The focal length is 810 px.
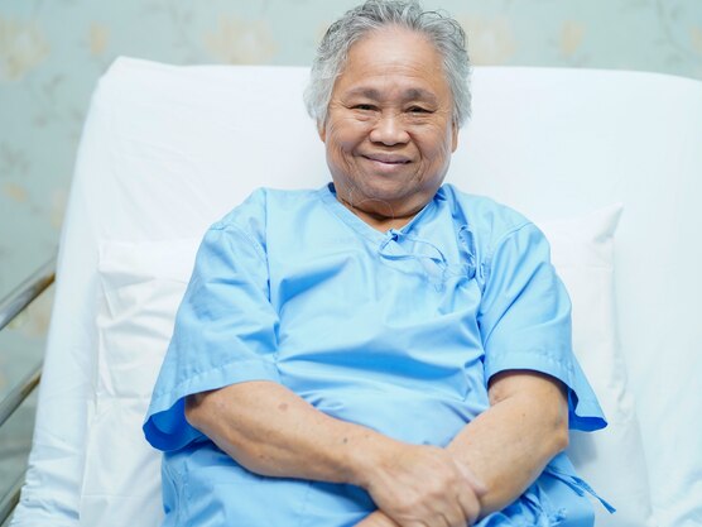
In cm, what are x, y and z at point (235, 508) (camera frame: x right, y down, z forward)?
(-15, 31, 101)

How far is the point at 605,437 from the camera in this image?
4.23 feet

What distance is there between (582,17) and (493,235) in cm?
91

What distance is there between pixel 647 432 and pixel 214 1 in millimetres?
1385

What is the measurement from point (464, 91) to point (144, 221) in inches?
26.1

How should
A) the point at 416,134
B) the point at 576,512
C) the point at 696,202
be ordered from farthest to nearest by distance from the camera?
the point at 696,202 → the point at 416,134 → the point at 576,512

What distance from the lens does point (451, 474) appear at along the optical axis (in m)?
0.97

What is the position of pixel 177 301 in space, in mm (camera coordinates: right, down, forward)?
(-299, 65, 1384)

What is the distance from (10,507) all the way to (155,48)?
1.14 meters

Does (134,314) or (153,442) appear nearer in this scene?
(153,442)

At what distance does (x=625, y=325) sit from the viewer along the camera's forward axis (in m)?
1.46

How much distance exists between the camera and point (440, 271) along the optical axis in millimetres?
1229

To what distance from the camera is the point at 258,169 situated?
63.2 inches

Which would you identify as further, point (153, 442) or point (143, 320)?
point (143, 320)

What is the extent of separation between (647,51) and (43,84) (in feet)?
4.92

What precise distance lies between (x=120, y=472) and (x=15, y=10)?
1295 mm

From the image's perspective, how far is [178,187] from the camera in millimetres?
1594

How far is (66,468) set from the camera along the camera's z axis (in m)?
1.39

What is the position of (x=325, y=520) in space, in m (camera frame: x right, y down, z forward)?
(-0.03, 0.32, 1.00)

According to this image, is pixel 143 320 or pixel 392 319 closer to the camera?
pixel 392 319

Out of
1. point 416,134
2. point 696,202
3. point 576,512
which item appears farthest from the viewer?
point 696,202

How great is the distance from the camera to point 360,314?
3.80ft

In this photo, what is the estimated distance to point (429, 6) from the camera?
1955 millimetres
